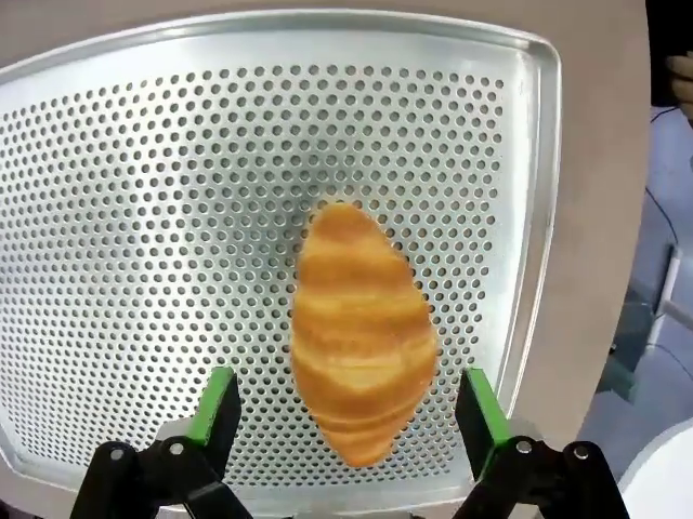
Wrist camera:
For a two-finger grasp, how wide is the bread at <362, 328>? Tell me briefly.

Width-wise, the bread at <362, 328> comes in at 66 mm.

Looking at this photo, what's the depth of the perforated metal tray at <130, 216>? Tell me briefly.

The perforated metal tray at <130, 216> has a depth from the camera of 174 mm.

